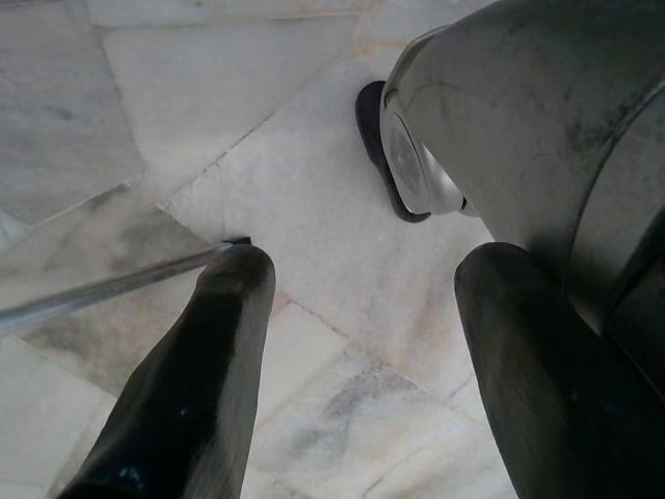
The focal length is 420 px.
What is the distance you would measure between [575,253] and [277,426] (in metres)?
0.642

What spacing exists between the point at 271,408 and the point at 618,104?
2.105 feet

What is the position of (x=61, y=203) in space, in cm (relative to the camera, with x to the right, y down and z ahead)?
(-36.6, -6.8, 54.9)

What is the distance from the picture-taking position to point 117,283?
427 millimetres

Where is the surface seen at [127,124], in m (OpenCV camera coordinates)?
(-0.266, -0.165, 0.526)

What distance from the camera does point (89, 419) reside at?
0.636 meters

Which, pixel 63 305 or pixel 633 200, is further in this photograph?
pixel 63 305

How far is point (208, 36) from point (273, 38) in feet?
0.260

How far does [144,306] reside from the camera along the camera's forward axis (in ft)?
1.932

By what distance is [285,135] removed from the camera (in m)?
0.536

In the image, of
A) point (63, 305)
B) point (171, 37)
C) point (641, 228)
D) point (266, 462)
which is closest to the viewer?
point (641, 228)

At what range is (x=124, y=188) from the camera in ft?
1.794

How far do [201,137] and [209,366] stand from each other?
20.64 inches

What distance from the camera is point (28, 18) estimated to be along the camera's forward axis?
0.491 meters

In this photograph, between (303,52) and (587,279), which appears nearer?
(587,279)

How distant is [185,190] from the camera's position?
1.806 ft

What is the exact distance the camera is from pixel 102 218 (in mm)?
556
